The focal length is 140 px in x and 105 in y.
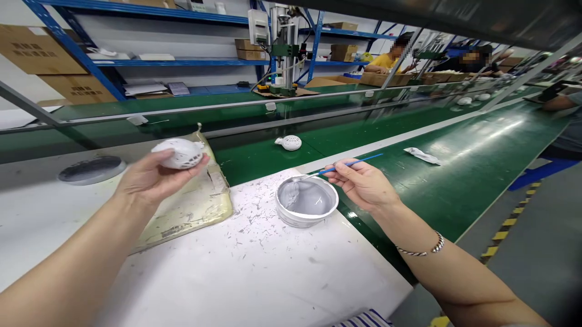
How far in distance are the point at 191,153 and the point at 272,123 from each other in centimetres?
42.5

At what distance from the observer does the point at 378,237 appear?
264 millimetres

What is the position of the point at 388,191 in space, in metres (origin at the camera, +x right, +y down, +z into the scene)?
(0.136, 0.049, 0.191)

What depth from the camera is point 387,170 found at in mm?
409

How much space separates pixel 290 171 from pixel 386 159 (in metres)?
0.32

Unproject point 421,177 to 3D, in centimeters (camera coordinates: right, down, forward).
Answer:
(38.0, 5.2, 40.1)

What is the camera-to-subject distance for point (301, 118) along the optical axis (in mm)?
631

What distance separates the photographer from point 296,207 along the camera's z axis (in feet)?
0.75

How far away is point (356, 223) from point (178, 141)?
370 millimetres

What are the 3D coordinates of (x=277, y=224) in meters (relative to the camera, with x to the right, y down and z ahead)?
(-0.017, 0.154, 0.271)

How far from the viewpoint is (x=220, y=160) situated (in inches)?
16.71

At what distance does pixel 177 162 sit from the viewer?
0.21 metres

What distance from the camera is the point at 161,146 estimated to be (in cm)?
20.6

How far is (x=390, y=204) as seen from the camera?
191 millimetres

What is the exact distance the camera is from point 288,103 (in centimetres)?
101.0

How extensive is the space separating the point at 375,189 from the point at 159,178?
0.31 meters
